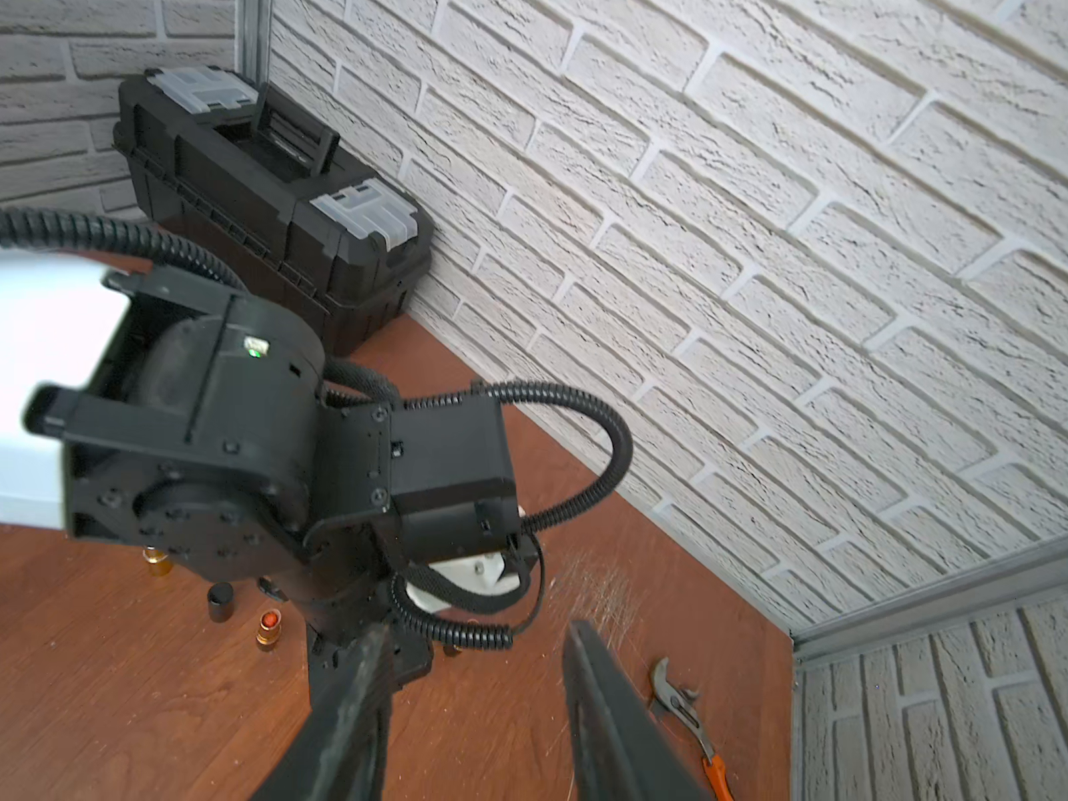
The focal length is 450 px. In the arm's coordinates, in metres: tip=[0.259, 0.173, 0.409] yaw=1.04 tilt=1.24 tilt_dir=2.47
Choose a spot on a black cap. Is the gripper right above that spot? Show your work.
Black cap: at (222, 605)
Going straight down, the gripper lands at: (296, 791)
Error right in the picture ≈ -0.099 m
Error up in the picture ≈ 0.113 m
Picture right, in the arm's axes = (cos(yaw), sin(yaw)) = (cos(1.04), sin(1.04)) = (0.506, 0.862)
Picture up, in the arm's axes = (-sin(yaw), cos(yaw)) = (-0.862, 0.506)
Move = error right * picture right + error up * picture up = -0.099 * (0.506, 0.862) + 0.113 * (-0.862, 0.506) = (-0.148, -0.028) m
Target = tip + move = (0.259, 0.173) + (-0.148, -0.028) = (0.111, 0.145) m
Length of the move = sqrt((-0.148)^2 + (-0.028)^2) = 0.151 m
Lined up (within 0.02 m)? 0.151 >= 0.02, so no
